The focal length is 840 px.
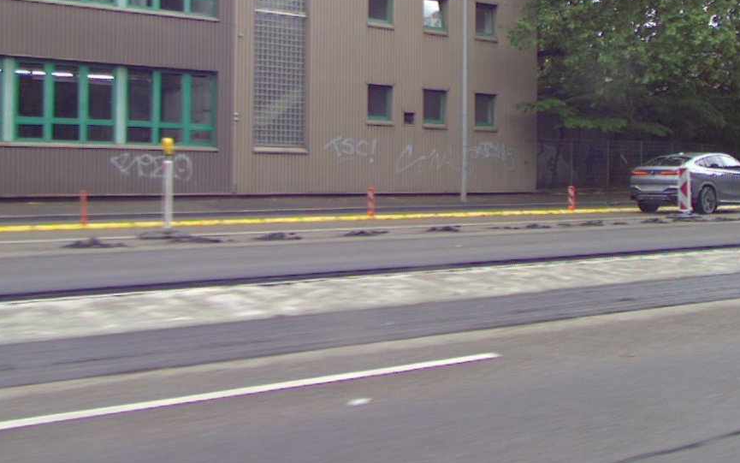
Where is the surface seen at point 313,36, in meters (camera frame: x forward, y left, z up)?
(30.76, 2.10, 6.94)

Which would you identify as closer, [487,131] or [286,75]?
[286,75]

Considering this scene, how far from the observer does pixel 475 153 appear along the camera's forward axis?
36102mm

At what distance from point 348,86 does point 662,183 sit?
1279cm

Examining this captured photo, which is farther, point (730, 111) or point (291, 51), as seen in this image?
point (730, 111)

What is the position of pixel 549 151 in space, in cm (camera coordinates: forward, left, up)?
(4446, -914, 402)

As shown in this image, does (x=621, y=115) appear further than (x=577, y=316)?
Yes

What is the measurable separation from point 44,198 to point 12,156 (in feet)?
5.70

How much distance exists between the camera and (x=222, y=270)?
10029 mm

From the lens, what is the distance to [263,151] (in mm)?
29815

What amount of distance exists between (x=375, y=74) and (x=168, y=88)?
802 cm

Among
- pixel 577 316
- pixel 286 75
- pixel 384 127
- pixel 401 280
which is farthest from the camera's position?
pixel 384 127

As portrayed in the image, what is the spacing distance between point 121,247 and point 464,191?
24027 millimetres

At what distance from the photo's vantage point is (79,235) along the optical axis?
13188 mm

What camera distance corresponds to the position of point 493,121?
36594mm

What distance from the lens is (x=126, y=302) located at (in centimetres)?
844

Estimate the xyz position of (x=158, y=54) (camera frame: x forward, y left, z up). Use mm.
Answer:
(27127, 7042, 5646)

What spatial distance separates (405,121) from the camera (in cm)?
3366

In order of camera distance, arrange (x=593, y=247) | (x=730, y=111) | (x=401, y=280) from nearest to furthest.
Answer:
(x=401, y=280)
(x=593, y=247)
(x=730, y=111)

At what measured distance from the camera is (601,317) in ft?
27.3

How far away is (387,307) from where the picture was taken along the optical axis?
28.1 ft

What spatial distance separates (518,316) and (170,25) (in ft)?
71.9

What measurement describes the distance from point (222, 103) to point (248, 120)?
119 centimetres
